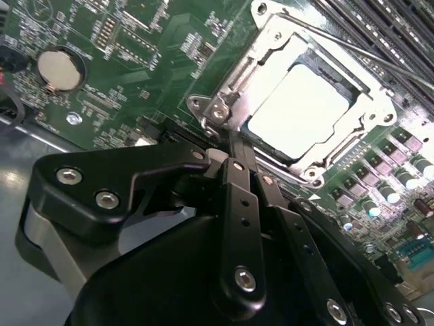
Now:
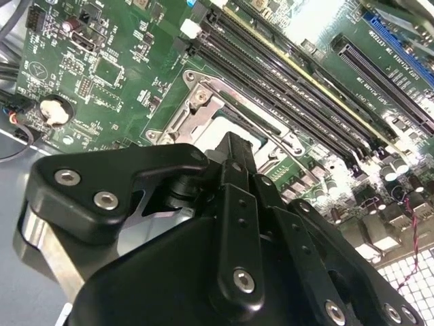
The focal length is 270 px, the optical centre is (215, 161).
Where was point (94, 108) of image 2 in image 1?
[118, 66]
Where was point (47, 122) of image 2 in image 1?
[48, 87]
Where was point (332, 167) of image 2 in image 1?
[426, 140]
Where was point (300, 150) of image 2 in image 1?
[391, 116]
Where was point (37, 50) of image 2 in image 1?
out of view
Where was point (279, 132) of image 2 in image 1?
[369, 90]
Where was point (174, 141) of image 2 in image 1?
[230, 106]
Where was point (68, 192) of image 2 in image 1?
on the gripper
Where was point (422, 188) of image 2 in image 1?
out of view
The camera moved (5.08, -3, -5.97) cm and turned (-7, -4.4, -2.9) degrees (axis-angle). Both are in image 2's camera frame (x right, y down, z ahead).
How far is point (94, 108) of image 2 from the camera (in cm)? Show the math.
Same point in image 1: (118, 66)
Lens distortion: small
Without the rotation = (118, 66) rotated by (7, 4.4, 2.9) degrees = (142, 25)
Shift in y = 25 - 108 = -83 px
Pixels from centre = 25 - 161 = -136 px
Depth = (focal length × move down - pixels from centre × move ahead) / shift = (270 × (-3) - (-136) × (-5.97)) / (-83) = (-810 - 811.92) / (-83) = -1621.92 / (-83) = 19.5 cm
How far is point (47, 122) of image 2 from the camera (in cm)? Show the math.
Same point in image 1: (48, 87)
Lens distortion: small
Without the rotation = (48, 87) rotated by (7, 4.4, 2.9) degrees = (74, 46)
Shift in y = 46 - 122 = -76 px
Pixels from centre = 46 - 161 = -115 px
Depth = (focal length × move down - pixels from centre × move ahead) / shift = (270 × (-3) - (-115) × (-5.97)) / (-76) = (-810 - 686.55) / (-76) = -1496.55 / (-76) = 19.7 cm
